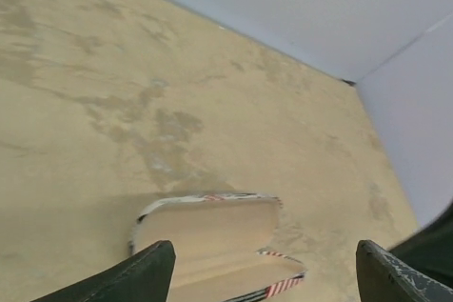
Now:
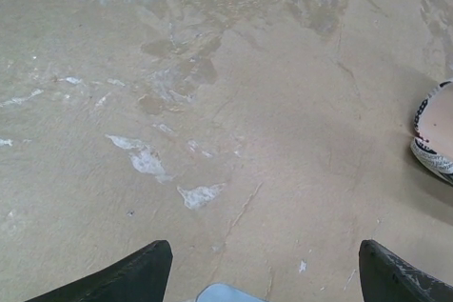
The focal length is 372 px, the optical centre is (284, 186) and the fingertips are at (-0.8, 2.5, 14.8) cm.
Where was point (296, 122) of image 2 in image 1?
out of view
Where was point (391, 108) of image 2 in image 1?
[100, 259]
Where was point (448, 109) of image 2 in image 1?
[165, 227]
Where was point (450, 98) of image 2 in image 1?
[160, 220]
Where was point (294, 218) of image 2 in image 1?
out of view
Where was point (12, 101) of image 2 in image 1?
out of view
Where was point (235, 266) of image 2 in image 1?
out of view
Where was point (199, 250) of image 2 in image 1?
out of view
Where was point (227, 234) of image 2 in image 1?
out of view
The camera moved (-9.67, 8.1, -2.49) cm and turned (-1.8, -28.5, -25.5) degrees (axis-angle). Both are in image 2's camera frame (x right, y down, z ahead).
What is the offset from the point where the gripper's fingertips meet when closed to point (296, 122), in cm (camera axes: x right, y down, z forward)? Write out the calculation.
In image 1: out of view, so can't triangulate
Estimated depth ≈ 27.4 cm
Right of the camera = (x − centre x) × depth / focal length = (296 − 284) × 27.4 / 372 = 0.9 cm
Down from the camera = (y − centre y) × depth / focal length = (122 − 186) × 27.4 / 372 = -4.7 cm
From the fingertips = (right, down, depth) − fingertips = (0.9, -4.7, 27.4) − (-0.8, 2.5, 14.8) = (1.7, -7.2, 12.6) cm
Between the fingers? no
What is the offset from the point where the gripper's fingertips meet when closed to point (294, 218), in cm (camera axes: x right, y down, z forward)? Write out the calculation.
In image 1: out of view, so can't triangulate
Estimated depth ≈ 26.2 cm
Right of the camera = (x − centre x) × depth / focal length = (294 − 284) × 26.2 / 372 = 0.7 cm
Down from the camera = (y − centre y) × depth / focal length = (218 − 186) × 26.2 / 372 = 2.3 cm
From the fingertips = (right, down, depth) − fingertips = (0.7, 2.3, 26.2) − (-0.8, 2.5, 14.8) = (1.5, -0.2, 11.4) cm
Between the fingers? no
